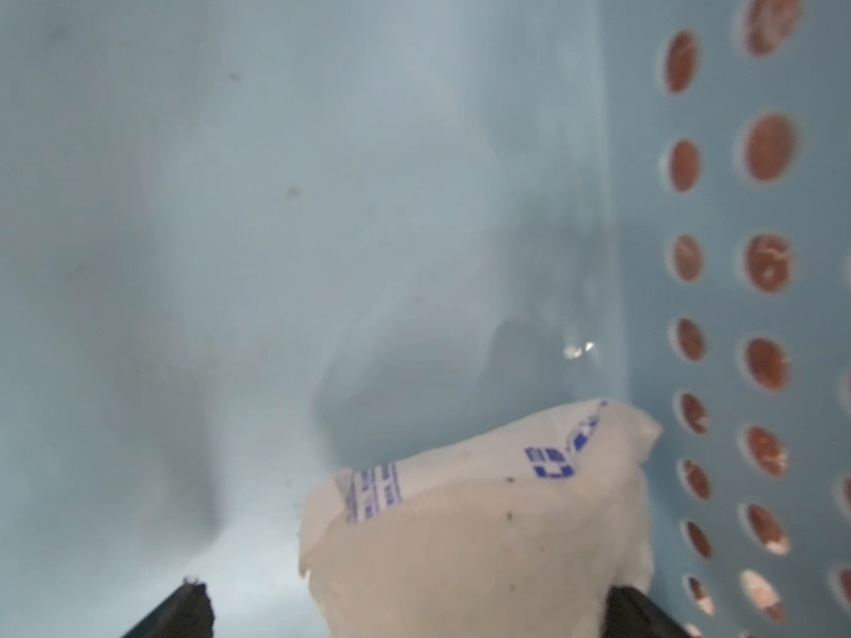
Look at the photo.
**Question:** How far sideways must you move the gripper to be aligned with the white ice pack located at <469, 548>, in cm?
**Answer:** Just about 1.2cm right.

